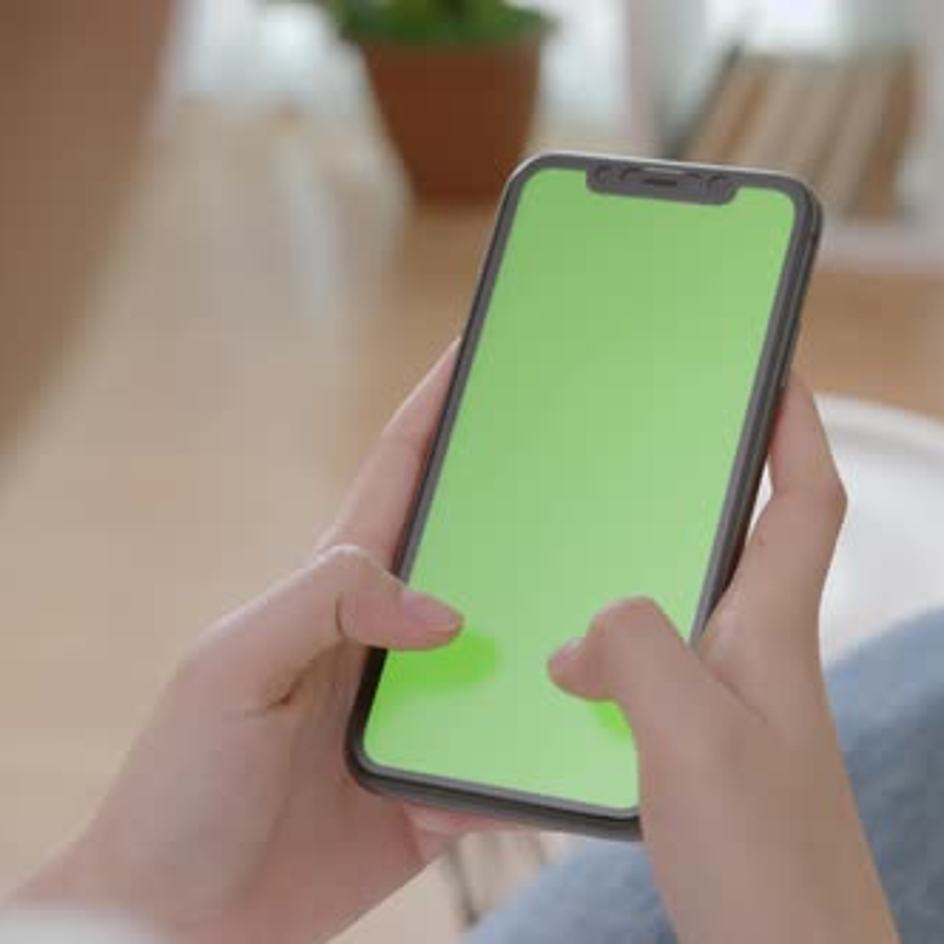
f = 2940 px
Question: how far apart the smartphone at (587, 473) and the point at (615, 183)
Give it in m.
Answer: I'd say 0.065m.

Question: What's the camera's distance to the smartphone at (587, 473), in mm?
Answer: 638mm or so.

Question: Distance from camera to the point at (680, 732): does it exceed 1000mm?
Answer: no

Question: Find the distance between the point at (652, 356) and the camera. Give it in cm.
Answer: Approximately 63.9cm.

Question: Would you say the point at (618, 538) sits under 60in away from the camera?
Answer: yes

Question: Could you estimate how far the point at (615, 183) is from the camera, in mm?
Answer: About 650mm.

